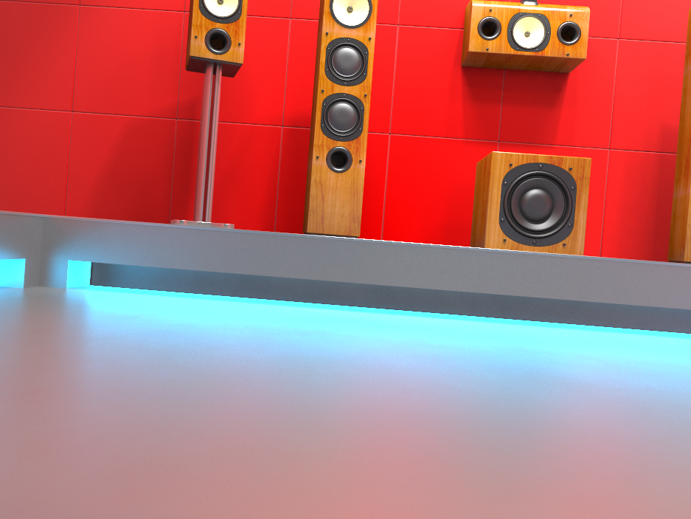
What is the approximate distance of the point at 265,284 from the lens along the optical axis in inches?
96.8

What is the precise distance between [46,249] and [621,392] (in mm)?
1910

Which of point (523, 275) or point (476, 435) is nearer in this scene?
point (476, 435)

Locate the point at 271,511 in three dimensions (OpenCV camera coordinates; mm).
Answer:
(-65, 218, 568)

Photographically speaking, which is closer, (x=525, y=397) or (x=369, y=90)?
(x=525, y=397)

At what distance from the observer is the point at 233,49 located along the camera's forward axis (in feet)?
8.21

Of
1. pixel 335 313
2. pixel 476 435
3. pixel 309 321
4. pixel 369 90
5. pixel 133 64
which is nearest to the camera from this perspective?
pixel 476 435

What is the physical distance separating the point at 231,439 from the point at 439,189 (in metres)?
2.39

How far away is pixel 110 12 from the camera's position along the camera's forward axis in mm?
3048

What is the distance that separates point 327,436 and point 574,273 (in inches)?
64.5

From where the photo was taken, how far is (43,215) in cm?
227

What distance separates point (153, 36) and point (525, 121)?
1.77 metres

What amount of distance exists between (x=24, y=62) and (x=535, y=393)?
291cm

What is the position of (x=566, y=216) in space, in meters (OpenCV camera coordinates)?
(0.80, -0.16, 2.39)

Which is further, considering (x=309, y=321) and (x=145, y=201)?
(x=145, y=201)

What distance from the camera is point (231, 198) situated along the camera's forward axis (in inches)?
120

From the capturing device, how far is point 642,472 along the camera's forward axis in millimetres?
755

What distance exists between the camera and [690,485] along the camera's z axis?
72 centimetres

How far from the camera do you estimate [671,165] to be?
2974 millimetres

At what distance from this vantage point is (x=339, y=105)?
2466 millimetres

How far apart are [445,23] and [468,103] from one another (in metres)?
0.38

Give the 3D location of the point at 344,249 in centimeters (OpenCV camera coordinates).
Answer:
(-1, -3, 224)

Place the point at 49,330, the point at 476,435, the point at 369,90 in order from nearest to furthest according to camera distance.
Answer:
the point at 476,435 < the point at 49,330 < the point at 369,90
